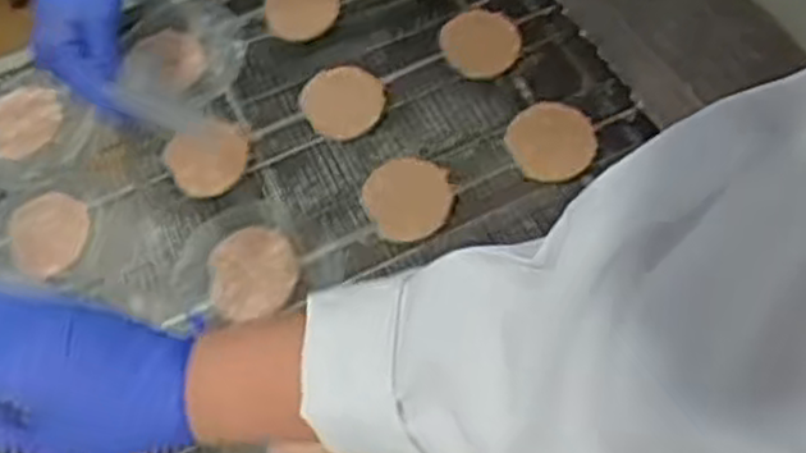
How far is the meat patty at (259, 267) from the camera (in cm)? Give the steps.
Edge pixels: (252, 225), (252, 319)
Real size ≈ 7.0 cm
Size in the image = 319 - 225 = 94 px
Focal length ≈ 970 px
Depth = focal length · real size / size in the image = 970 · 7.0 / 94 = 72.2 cm
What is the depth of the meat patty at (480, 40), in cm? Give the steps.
Edge pixels: (438, 43), (522, 43)
Real size ≈ 7.0 cm
Size in the image = 522 - 438 = 84 px
Depth = focal length · real size / size in the image = 970 · 7.0 / 84 = 80.8 cm
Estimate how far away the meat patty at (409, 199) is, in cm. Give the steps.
Edge pixels: (361, 198), (456, 198)
Real size ≈ 7.2 cm
Size in the image = 456 - 361 = 95 px
Depth = focal length · real size / size in the image = 970 · 7.2 / 95 = 73.5 cm
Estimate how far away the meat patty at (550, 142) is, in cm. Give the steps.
Edge pixels: (504, 142), (598, 142)
Real size ≈ 7.3 cm
Size in the image = 598 - 504 = 94 px
Depth = focal length · real size / size in the image = 970 · 7.3 / 94 = 75.3 cm
